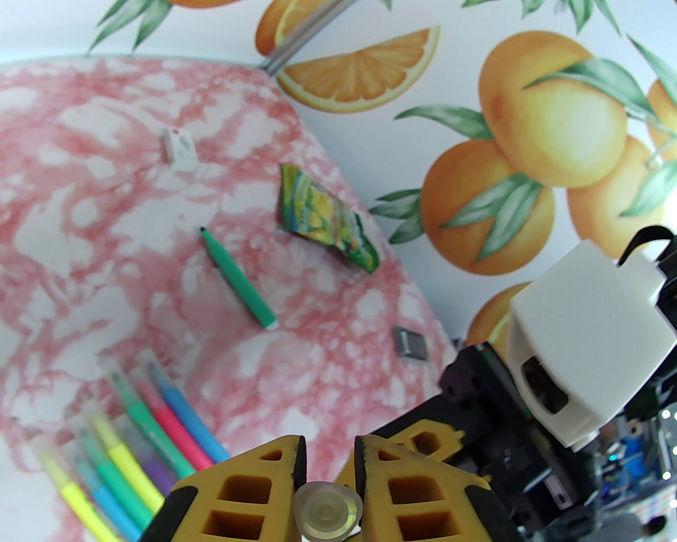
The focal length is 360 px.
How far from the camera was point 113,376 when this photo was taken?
21.4 centimetres

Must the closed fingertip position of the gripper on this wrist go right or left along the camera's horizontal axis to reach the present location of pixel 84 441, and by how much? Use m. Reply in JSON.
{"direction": "left", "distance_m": 0.153}

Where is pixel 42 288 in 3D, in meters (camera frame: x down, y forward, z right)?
(0.011, 0.195, -0.209)

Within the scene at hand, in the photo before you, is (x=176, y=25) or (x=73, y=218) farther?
(x=176, y=25)

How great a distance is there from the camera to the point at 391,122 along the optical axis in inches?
25.05

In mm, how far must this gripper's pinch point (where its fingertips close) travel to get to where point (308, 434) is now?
257

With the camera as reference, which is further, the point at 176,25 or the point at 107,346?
the point at 176,25

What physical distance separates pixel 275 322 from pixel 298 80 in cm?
56.3

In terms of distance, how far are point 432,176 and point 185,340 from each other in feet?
1.77

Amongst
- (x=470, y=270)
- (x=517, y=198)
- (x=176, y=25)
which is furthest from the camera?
(x=470, y=270)

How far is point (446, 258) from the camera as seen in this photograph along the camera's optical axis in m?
0.69

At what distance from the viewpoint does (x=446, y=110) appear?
58.4cm

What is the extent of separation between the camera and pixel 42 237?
0.684ft

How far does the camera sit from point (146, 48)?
400 mm

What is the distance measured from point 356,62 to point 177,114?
0.40 metres

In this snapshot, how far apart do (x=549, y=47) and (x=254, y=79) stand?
1.830 ft

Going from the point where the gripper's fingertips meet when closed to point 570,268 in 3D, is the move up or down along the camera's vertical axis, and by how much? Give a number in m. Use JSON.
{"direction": "up", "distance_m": 0.047}

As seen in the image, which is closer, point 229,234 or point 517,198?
point 229,234

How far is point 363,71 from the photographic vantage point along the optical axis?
2.024ft

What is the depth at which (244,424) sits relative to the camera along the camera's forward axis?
0.28m

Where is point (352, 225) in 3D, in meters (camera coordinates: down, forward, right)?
(-0.068, 0.513, 0.035)

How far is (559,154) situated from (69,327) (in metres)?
0.73

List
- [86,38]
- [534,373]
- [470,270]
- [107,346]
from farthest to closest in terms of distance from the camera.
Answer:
[470,270], [86,38], [107,346], [534,373]

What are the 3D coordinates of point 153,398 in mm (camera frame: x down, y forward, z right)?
(90, 223, -125)

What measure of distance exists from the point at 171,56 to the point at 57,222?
1.277 ft

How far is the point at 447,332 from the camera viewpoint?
74.6 cm

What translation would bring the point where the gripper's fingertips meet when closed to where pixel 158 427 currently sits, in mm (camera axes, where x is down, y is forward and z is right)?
(63, 121, -113)
